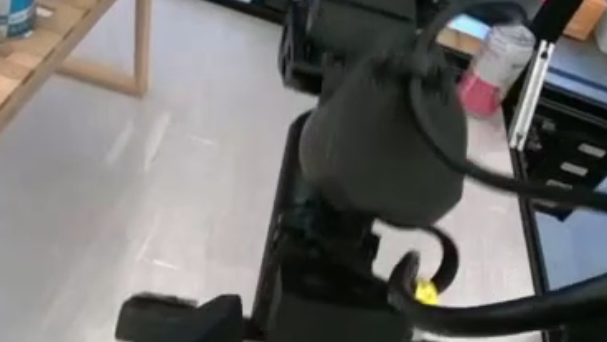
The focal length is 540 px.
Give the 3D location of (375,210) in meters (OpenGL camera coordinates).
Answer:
(0.030, -0.016, -0.218)

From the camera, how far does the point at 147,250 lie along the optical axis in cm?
47.1

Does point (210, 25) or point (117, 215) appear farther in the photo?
point (210, 25)

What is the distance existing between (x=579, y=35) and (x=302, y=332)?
3.823 metres

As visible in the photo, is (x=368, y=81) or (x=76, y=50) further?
(x=76, y=50)

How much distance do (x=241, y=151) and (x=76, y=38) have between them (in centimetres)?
22.5

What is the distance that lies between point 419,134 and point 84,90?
0.473 meters

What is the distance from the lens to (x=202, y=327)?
0.088m

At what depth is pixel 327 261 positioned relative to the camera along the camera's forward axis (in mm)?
260

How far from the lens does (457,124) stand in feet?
0.705

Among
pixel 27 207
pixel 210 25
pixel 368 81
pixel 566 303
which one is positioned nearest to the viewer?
pixel 566 303

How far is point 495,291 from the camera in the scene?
535 mm

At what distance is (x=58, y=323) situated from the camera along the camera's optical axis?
0.407 meters

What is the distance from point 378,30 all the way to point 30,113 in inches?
15.67

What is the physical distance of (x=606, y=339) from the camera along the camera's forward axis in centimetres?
8.4

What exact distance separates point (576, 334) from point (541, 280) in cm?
52.0

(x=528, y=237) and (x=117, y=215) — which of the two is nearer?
(x=117, y=215)

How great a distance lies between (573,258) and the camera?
75.21 inches

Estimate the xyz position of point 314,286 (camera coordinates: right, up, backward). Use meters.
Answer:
(0.005, -0.052, -0.237)

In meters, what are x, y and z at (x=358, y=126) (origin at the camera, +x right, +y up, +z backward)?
(0.022, 0.017, -0.210)

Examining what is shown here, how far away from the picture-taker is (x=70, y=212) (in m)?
0.478

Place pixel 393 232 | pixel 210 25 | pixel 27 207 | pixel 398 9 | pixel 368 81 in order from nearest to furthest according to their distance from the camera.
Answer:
pixel 368 81, pixel 398 9, pixel 27 207, pixel 393 232, pixel 210 25

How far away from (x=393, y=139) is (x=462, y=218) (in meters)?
0.423
